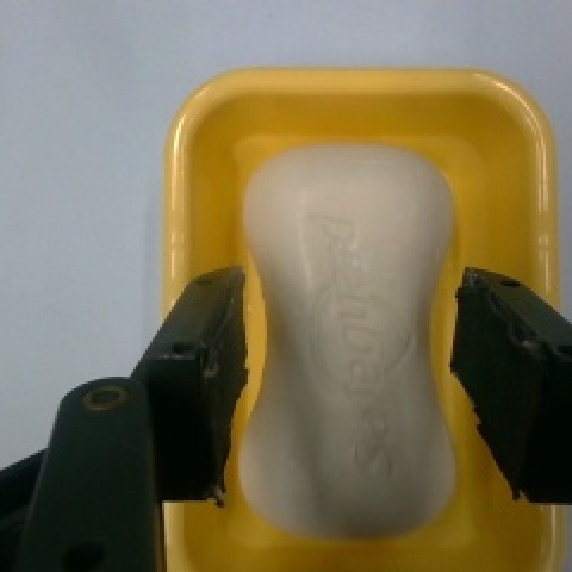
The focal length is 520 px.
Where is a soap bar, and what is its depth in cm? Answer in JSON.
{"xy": [346, 458], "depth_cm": 9.2}
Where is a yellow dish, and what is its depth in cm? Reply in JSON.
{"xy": [454, 113], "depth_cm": 12.8}
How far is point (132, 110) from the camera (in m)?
0.160
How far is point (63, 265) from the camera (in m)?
0.157
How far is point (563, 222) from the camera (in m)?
0.158
